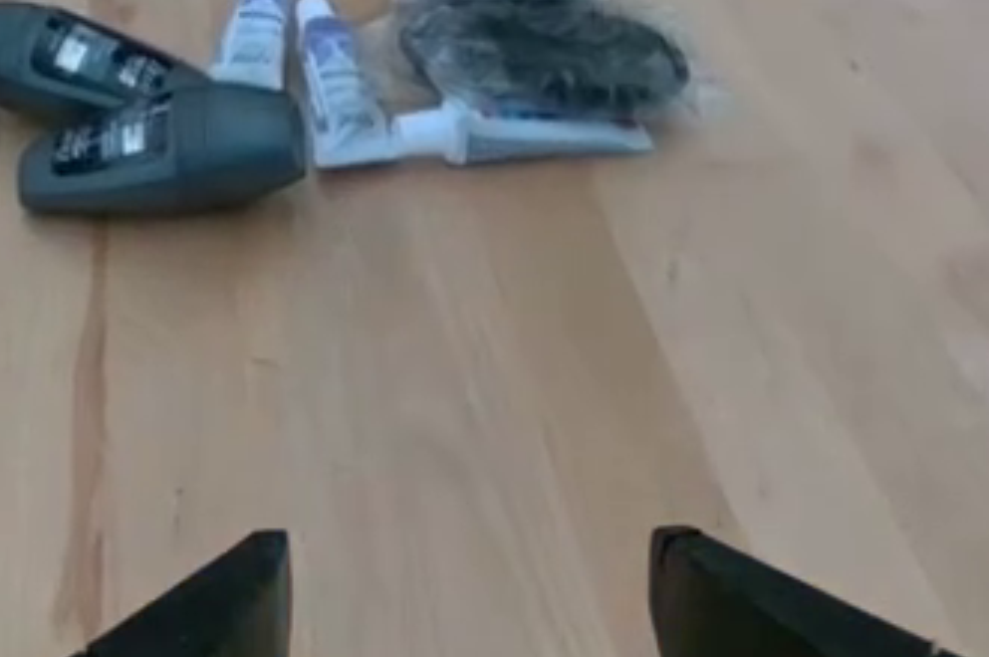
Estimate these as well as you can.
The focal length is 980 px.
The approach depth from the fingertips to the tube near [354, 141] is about 29.6 cm.
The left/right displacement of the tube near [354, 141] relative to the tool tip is 2.0 cm to the left.
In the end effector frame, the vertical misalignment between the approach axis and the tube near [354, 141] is 1.9 cm up.
